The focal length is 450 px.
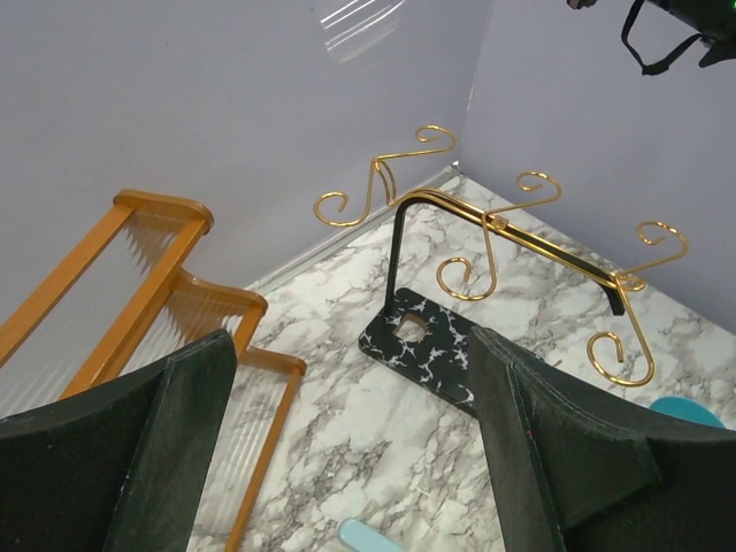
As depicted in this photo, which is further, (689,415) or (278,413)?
(278,413)

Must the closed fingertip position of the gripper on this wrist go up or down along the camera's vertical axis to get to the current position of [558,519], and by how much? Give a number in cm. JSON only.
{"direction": "down", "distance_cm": 2.5}

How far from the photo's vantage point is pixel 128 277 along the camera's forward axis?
0.54 meters

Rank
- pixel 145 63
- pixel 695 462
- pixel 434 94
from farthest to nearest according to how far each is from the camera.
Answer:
pixel 434 94
pixel 145 63
pixel 695 462

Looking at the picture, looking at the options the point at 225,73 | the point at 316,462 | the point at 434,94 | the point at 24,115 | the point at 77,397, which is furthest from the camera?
the point at 434,94

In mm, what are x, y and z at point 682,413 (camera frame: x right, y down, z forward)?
(346, 146, 497)

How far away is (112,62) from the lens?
0.45 meters

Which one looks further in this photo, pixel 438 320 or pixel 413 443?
pixel 438 320

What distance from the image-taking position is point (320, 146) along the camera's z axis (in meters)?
0.73

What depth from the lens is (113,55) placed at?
0.45m

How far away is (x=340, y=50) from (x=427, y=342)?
1.474ft

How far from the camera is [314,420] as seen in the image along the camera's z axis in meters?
0.63

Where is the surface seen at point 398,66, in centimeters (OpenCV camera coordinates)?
(4.3, -35.8, 74.3)

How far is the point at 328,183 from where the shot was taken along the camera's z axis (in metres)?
0.79

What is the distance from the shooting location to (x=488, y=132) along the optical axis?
38.21 inches

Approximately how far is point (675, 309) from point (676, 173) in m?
0.24

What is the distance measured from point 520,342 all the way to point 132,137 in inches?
24.27

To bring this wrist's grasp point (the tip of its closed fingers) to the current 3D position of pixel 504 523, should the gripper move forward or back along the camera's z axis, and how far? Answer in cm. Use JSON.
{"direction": "back", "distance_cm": 3.6}

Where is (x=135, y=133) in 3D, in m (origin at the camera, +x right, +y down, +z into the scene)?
(-0.269, -0.168, 0.508)

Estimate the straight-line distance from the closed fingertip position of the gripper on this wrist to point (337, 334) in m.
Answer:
0.58

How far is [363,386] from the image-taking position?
0.67 m

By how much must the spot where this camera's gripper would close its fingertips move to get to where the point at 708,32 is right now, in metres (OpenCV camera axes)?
(0.239, -0.190, 0.159)

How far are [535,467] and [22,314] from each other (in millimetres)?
437

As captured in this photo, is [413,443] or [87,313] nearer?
[87,313]

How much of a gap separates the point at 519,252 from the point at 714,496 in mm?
855

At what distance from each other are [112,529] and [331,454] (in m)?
0.56

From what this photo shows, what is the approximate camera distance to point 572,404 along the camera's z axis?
8.3 cm
